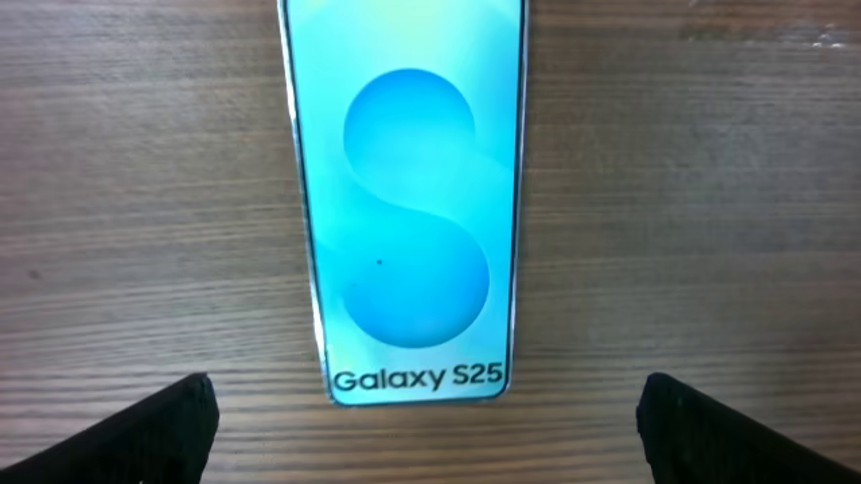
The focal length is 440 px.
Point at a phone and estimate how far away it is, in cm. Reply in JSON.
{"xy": [408, 66], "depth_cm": 12.9}
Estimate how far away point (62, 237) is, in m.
0.141
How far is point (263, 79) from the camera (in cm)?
13.2
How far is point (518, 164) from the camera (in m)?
0.146
